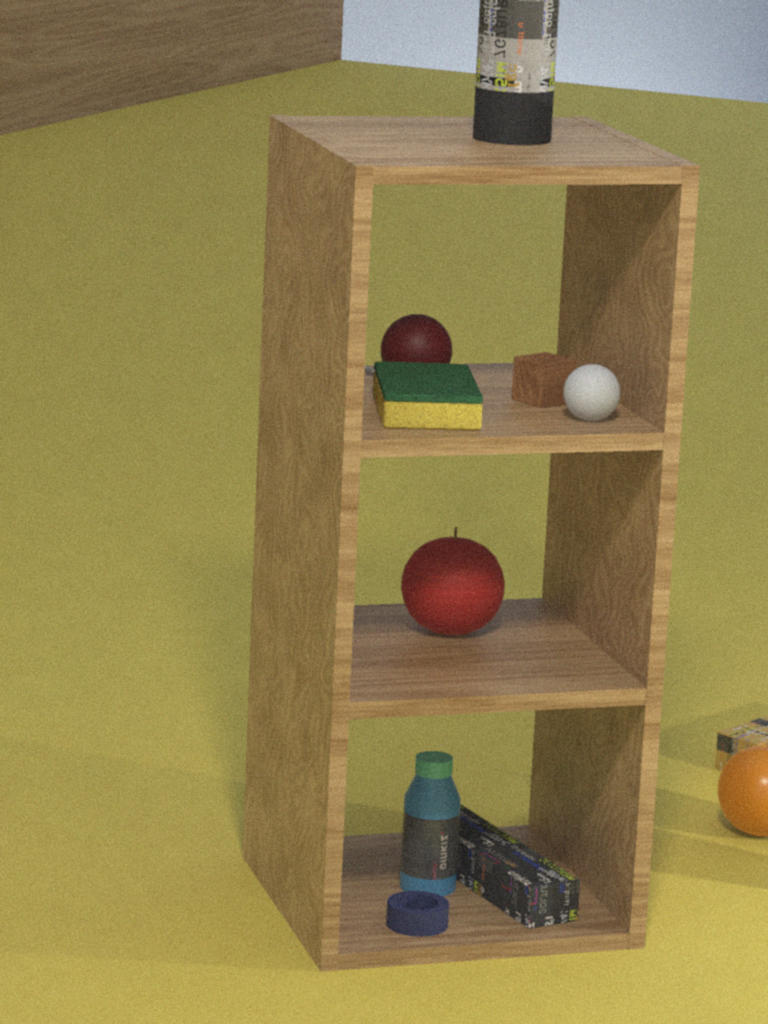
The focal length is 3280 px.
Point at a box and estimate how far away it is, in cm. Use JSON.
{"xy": [514, 875], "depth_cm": 258.0}
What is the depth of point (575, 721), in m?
2.67
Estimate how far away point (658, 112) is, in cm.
727.7
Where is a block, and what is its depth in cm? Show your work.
Pixel: (541, 378)
Edge pixels: (534, 405), (547, 353)
Size in the image = √((547 - 534)² + (405 - 353)²) = 54 px
Actual size ≈ 4.2 cm
Depth = focal length × actual size / size in the image = 3280 × 4.2 / 54 = 255.1 cm
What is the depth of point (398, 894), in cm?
257.2
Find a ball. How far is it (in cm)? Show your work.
Pixel: (591, 392)
Edge pixels: (592, 364), (592, 420)
Size in the image = 420 - 364 = 56 px
Actual size ≈ 4.2 cm
Depth = focal length × actual size / size in the image = 3280 × 4.2 / 56 = 246.0 cm
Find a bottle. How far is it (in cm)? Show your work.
Pixel: (430, 826)
Edge pixels: (427, 891), (434, 751)
Size in the image = √((434 - 427)² + (891 - 751)²) = 140 px
Actual size ≈ 11.2 cm
Depth = focal length × actual size / size in the image = 3280 × 11.2 / 140 = 262.4 cm
